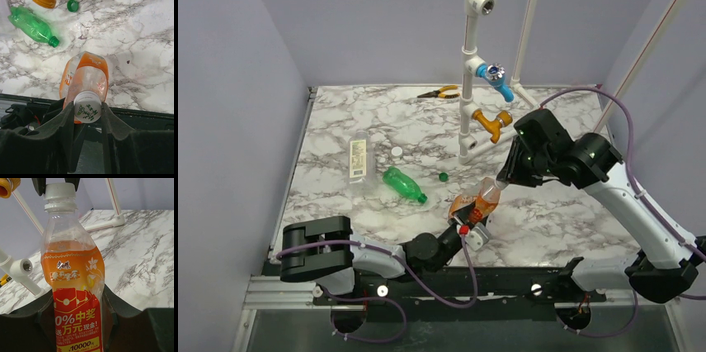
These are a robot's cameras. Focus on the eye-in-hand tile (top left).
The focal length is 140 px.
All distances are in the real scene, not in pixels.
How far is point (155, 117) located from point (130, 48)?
8.18 inches

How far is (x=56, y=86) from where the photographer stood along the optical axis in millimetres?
505

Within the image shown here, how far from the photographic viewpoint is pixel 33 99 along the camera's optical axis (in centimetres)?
57.6

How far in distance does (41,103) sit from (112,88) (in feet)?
0.991

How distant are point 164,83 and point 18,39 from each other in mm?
490

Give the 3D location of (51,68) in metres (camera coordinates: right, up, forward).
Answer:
(-0.119, 0.063, 0.487)

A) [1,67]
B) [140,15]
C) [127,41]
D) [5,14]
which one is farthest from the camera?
[1,67]

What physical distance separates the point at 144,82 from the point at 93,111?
27.6cm

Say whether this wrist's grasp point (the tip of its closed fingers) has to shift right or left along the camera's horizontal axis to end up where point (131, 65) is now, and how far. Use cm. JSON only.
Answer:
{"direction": "right", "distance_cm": 11.7}

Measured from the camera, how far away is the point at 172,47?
1.057ft

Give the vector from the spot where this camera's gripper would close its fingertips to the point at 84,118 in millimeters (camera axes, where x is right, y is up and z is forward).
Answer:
(-5, -12, -1)

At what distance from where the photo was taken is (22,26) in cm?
41.1

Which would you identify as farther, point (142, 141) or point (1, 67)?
point (1, 67)

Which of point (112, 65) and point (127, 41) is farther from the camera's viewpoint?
point (112, 65)

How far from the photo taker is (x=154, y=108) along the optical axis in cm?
38.7

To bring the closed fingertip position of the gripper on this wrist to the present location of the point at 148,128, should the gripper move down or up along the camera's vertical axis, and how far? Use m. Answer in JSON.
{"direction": "down", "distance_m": 0.103}

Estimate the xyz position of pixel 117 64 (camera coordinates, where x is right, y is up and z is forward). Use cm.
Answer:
(8.5, 6.3, 39.0)

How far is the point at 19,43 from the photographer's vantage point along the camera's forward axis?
511 mm

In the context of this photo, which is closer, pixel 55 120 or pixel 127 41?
pixel 55 120

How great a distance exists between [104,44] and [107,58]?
0.038 meters

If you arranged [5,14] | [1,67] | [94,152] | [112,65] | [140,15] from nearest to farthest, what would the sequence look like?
[140,15], [112,65], [5,14], [94,152], [1,67]

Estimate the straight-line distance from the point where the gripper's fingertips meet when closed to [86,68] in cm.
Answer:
6.2

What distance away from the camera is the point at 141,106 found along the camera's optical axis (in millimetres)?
400

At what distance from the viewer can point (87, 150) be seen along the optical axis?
0.542 meters

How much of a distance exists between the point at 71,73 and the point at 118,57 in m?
0.178

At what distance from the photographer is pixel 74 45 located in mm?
424

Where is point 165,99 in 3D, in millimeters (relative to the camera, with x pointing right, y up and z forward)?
(209, -34, 367)
